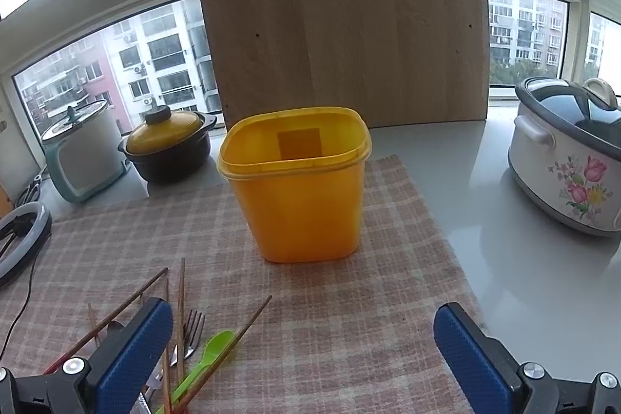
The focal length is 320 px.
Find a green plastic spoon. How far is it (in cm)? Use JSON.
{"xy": [219, 341], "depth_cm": 28.4}
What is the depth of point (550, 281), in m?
0.280
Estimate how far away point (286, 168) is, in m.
0.261
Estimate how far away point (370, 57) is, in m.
0.523
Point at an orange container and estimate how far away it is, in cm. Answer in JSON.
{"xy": [293, 168], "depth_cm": 26.1}
